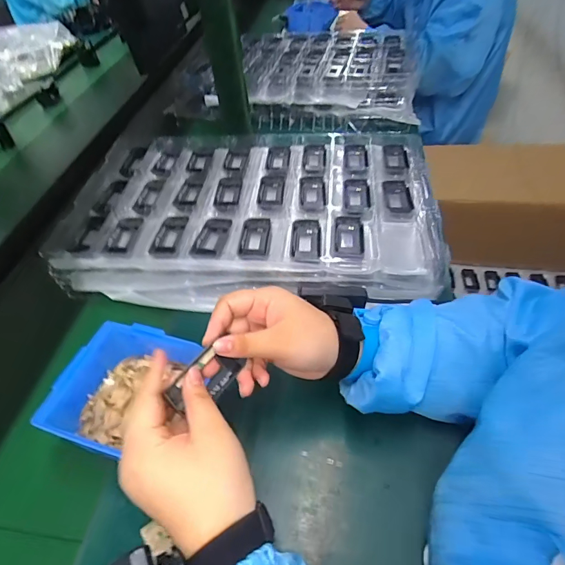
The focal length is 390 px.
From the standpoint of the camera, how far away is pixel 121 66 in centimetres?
123.5

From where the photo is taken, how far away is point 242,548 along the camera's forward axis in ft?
0.867

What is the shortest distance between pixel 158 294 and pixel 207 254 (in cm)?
9.2

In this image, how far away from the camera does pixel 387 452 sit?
37.7 centimetres

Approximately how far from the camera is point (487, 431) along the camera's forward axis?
30.3 cm

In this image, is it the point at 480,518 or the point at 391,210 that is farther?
the point at 391,210

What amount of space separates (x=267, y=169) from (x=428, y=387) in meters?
0.386

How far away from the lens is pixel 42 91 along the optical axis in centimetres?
98.3

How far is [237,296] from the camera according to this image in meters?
0.345

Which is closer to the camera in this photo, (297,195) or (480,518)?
(480,518)

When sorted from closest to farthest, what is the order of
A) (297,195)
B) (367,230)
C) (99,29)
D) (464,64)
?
(367,230)
(297,195)
(464,64)
(99,29)

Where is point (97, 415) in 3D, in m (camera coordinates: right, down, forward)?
(-0.185, 0.133, 0.386)

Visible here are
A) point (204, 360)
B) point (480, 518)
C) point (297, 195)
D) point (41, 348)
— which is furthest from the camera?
point (41, 348)

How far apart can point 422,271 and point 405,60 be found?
0.566 m

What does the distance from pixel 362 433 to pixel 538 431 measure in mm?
162

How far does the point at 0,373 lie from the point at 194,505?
60.8 cm

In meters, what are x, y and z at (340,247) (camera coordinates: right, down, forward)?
(0.071, -0.043, 0.472)

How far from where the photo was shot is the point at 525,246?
961 millimetres

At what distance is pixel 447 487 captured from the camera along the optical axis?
0.302 m

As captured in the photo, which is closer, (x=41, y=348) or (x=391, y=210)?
(x=391, y=210)

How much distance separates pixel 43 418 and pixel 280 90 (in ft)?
2.311

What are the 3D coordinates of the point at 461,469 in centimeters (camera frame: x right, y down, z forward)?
(13.8, 14.5, 29.9)

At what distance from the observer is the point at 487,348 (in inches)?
14.20
